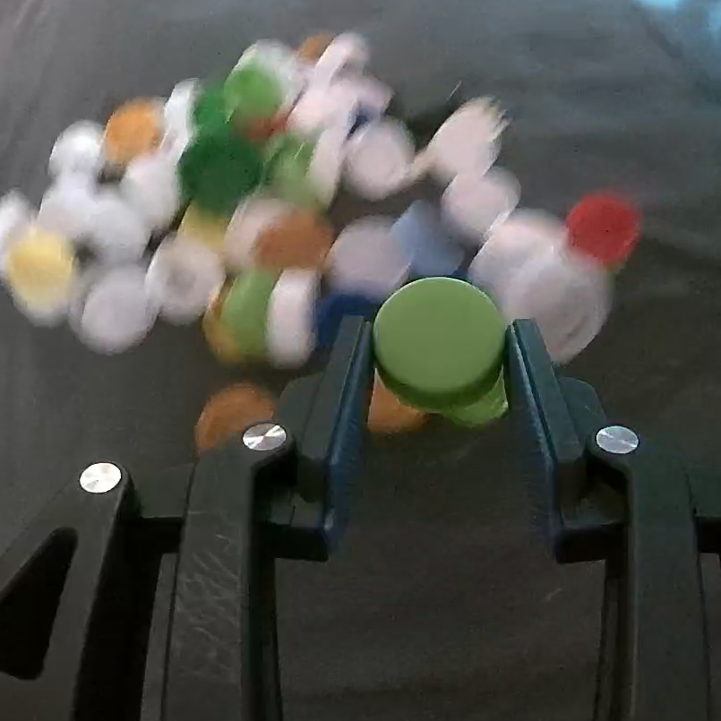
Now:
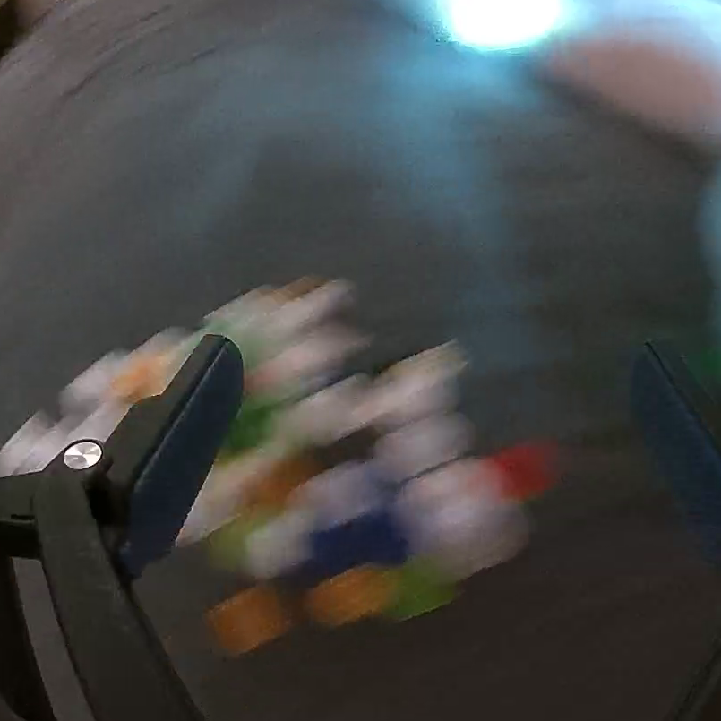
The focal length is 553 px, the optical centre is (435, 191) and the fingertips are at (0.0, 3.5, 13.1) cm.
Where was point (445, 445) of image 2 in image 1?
[502, 199]
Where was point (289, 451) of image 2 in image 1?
[313, 198]
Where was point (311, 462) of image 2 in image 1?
[343, 211]
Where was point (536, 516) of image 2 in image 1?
[618, 290]
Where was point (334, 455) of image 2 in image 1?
[369, 204]
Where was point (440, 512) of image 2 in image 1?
[513, 279]
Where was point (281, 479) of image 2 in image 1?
[310, 234]
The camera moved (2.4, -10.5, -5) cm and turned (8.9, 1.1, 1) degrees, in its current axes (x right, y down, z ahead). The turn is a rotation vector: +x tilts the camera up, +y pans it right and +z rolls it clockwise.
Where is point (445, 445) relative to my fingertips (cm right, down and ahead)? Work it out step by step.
Same point in image 1: (502, 199)
Lens distortion: too large to triangulate
Estimated depth: about 29.6 cm
Right of the camera: about 0.6 cm
Down from the camera: about 14.7 cm
From the fingertips = (right, down, depth) - fingertips = (0.6, 14.7, 29.6) - (0.0, 3.5, 13.1) = (0.6, 11.2, 16.5) cm
Between the fingers? no
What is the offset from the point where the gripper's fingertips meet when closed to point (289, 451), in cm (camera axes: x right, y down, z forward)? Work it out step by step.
Same point in image 1: (313, 198)
Lens distortion: too large to triangulate
Estimated depth: about 27.3 cm
Right of the camera: about -8.0 cm
Down from the camera: about 14.3 cm
From the fingertips = (right, down, depth) - fingertips = (-8.0, 14.3, 27.3) - (0.0, 3.5, 13.1) = (-8.0, 10.8, 14.2) cm
Between the fingers? no
